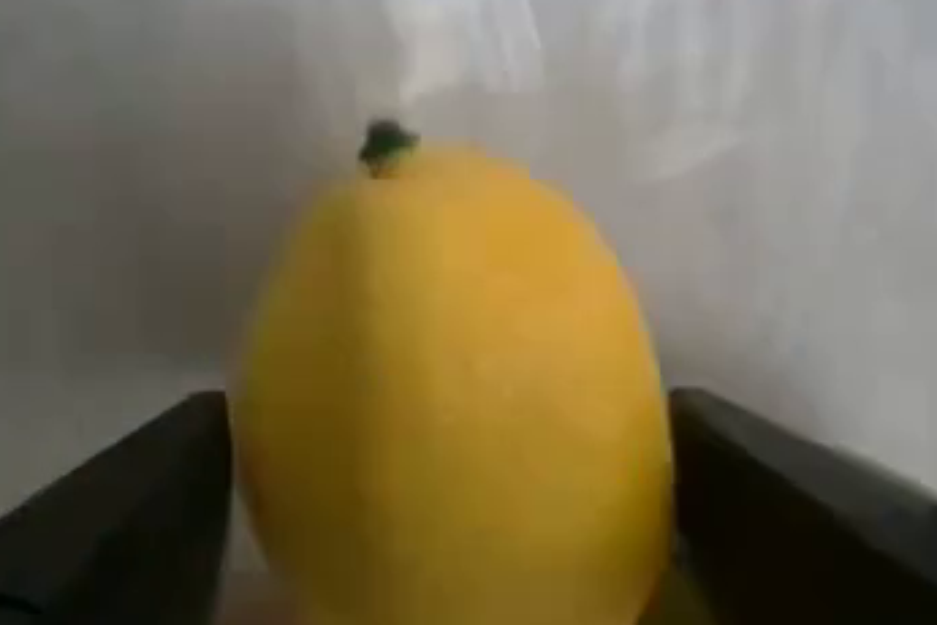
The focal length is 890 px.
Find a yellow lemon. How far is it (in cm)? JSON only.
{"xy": [449, 422], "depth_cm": 8.6}
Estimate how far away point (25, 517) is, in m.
0.072
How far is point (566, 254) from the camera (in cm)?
9.4
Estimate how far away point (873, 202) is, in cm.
15.7
